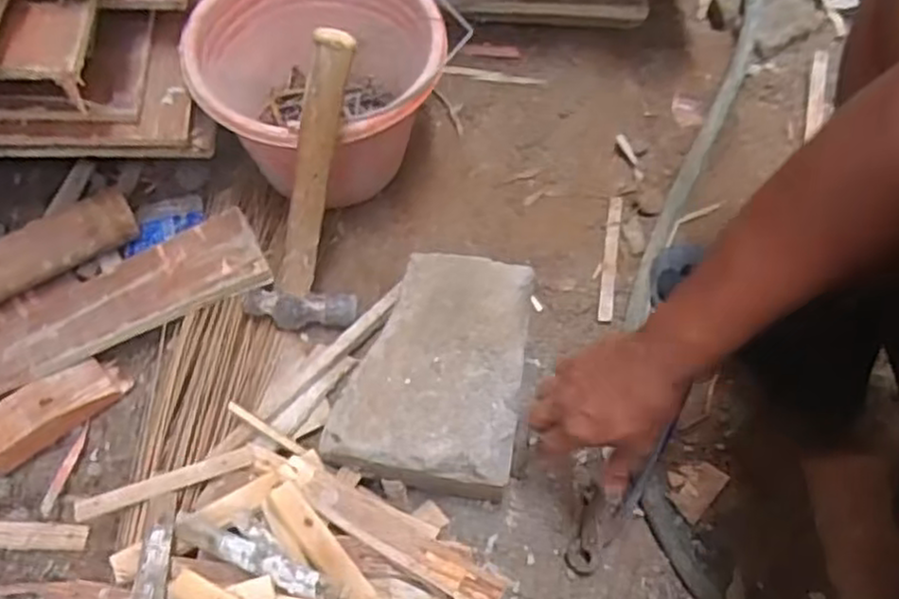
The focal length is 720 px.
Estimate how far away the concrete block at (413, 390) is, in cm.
68.4
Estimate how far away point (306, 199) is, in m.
0.64
